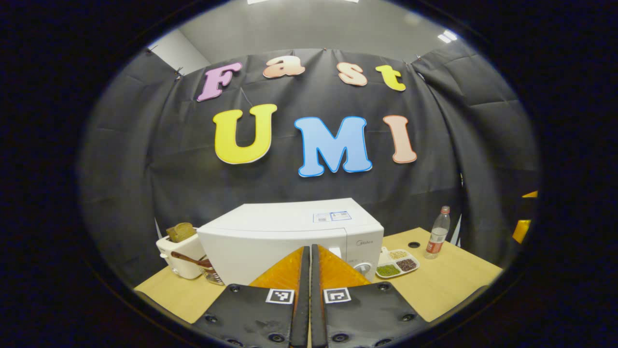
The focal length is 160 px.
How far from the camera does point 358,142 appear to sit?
2.445 ft

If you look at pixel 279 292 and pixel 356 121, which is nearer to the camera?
pixel 279 292

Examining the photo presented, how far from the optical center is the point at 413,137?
75.1cm

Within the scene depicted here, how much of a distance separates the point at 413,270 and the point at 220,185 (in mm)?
932

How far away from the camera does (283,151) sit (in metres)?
0.730

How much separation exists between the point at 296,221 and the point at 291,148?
469 millimetres

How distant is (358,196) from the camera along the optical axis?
2.394 feet

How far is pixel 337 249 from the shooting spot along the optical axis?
26.9 cm

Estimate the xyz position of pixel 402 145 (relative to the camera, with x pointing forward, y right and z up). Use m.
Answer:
(0.743, 0.538, 0.206)

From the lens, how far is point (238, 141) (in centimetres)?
70.9

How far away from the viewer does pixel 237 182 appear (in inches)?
27.70

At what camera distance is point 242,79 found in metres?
0.739

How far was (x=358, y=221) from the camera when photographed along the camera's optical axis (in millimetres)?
317

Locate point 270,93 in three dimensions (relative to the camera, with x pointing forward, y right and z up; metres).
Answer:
(0.737, -0.216, 0.537)

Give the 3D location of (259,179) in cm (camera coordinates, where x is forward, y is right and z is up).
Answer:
(72.0, -23.9, -1.4)

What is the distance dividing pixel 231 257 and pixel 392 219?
760 millimetres

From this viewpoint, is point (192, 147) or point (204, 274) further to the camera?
point (192, 147)

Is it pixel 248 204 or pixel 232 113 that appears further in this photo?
pixel 232 113

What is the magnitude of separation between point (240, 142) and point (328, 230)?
2.127 ft

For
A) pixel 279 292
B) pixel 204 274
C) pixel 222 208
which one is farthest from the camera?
pixel 222 208

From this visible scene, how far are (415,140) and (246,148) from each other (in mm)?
960

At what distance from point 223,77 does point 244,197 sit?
3.080 feet

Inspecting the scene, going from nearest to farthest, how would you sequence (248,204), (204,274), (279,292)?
(279,292)
(204,274)
(248,204)
